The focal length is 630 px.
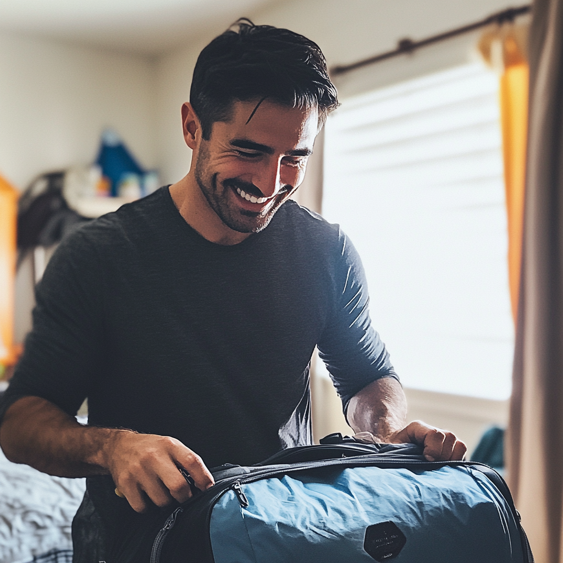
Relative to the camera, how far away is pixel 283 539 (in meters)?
0.60

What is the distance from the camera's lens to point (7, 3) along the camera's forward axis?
2.88m

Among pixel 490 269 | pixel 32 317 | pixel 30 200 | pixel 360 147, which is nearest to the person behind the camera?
pixel 32 317

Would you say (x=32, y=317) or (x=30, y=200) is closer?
(x=32, y=317)

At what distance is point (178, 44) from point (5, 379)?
1.94 m

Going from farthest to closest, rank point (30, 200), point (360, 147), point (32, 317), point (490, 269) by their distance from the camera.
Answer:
point (30, 200) > point (360, 147) > point (490, 269) > point (32, 317)

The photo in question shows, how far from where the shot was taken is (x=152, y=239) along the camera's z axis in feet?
2.85

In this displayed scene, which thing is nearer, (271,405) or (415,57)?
(271,405)

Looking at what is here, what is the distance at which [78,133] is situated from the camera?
3482 mm

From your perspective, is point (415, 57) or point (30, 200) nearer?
point (415, 57)

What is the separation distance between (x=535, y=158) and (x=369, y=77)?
0.86 m

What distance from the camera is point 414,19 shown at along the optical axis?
2369mm

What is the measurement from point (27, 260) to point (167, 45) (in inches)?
53.9

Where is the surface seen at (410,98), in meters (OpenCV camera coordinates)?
(0.50, -0.70, 2.44)

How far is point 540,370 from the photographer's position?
6.25ft

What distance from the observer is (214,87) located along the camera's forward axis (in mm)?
813

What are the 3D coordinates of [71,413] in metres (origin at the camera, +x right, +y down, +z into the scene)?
(-0.26, 0.16, 0.78)

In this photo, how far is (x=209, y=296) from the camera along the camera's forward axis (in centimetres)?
88

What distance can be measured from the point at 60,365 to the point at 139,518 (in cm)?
20

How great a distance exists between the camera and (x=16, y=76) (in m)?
3.27

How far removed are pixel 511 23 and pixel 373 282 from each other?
1.08m

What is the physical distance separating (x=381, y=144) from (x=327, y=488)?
208 centimetres

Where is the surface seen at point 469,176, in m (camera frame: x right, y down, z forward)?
(0.68, -0.38, 2.28)
